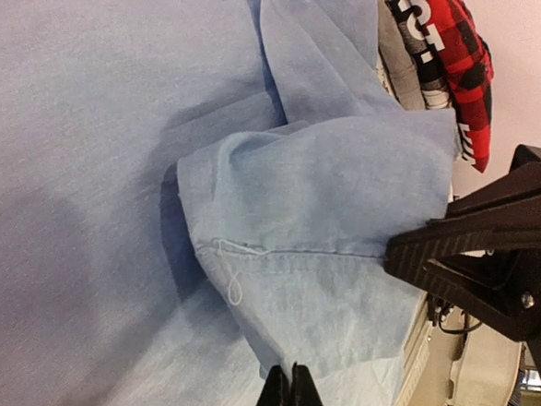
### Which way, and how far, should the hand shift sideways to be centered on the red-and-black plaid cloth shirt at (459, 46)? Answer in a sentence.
The side offset from the fingertips to the red-and-black plaid cloth shirt works out to 18.6 centimeters to the right.

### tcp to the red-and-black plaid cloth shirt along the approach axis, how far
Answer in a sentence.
The remaining forward travel before the fingers are even with the red-and-black plaid cloth shirt is 26.5 centimeters.

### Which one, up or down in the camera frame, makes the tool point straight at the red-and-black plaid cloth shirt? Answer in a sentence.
Going by the hand-eye camera, the hand must shift toward the red-and-black plaid cloth shirt up.

